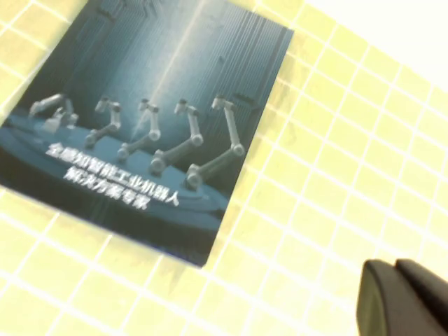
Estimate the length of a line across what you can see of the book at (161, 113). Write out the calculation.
True size ≈ 21.5 cm
Endpoints: (41, 68), (248, 147)
Size in the image = √((248 − 41)² + (147 − 68)²) = 222 px
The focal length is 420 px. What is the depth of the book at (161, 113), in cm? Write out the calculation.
Distance from the camera = focal length × true size ÷ size in the image = 420 × 21.5 ÷ 222 = 40.7 cm
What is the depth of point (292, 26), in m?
0.535
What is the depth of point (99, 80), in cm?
42.1
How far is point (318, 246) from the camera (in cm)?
44.5
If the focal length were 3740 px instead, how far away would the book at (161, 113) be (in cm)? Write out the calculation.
Distance from the camera = focal length × true size ÷ size in the image = 3740 × 21.5 ÷ 222 = 362.2 cm
